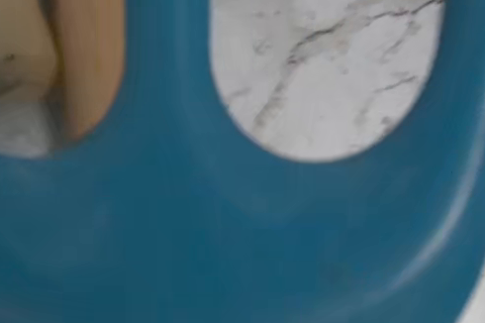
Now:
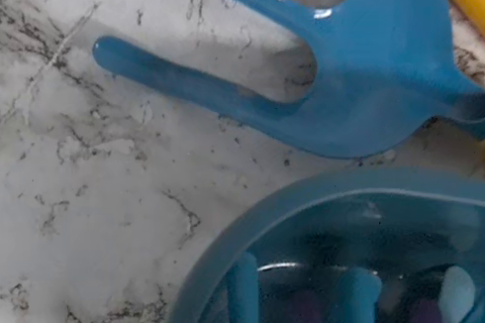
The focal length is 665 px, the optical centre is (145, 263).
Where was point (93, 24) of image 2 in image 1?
out of view
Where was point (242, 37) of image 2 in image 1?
out of view
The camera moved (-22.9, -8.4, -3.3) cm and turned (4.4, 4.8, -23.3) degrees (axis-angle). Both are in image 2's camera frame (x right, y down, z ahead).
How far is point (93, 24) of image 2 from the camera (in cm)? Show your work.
In image 1: out of view, so can't triangulate
Depth ≈ 19.9 cm
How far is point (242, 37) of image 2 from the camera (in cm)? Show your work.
In image 1: out of view, so can't triangulate
Depth ≈ 20.4 cm
